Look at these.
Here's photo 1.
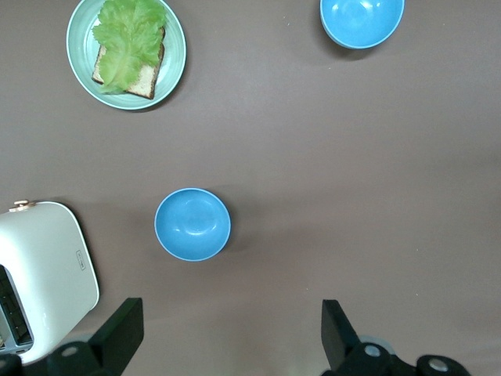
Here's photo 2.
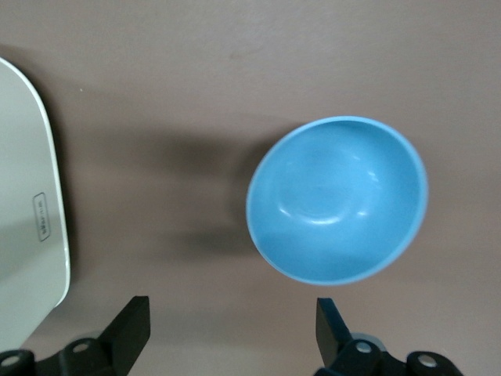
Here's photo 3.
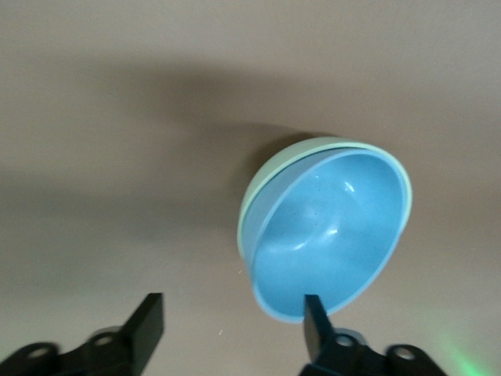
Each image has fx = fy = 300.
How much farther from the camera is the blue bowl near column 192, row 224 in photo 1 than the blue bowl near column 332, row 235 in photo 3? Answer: 12.4 inches
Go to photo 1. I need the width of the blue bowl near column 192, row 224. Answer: 5.4 inches
